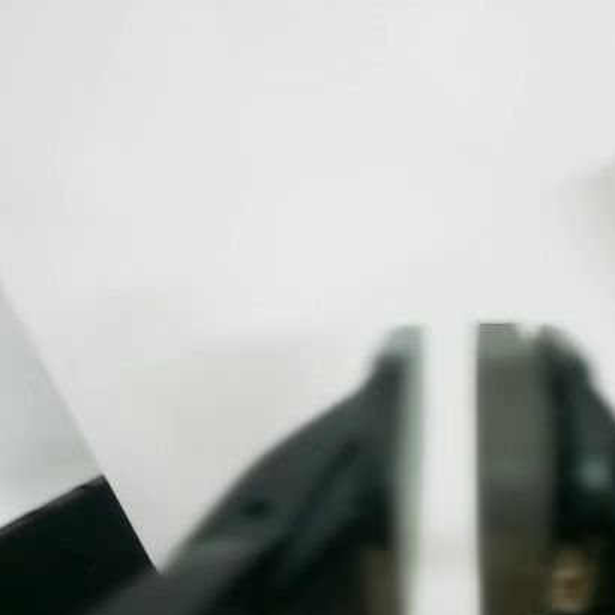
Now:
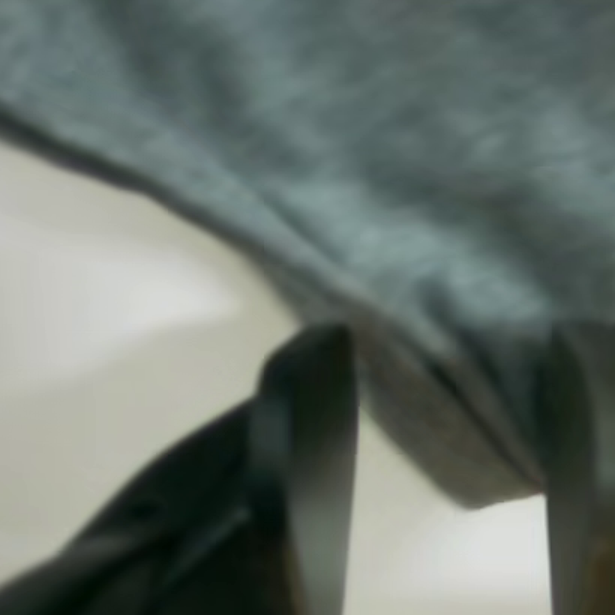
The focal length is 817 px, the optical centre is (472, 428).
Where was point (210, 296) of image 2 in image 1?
out of view
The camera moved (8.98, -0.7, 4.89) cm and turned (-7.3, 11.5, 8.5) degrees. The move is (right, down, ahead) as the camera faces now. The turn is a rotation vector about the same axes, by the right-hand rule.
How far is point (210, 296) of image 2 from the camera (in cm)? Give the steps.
In image 1: out of view, so can't triangulate
Estimated depth ≈ 15.6 cm
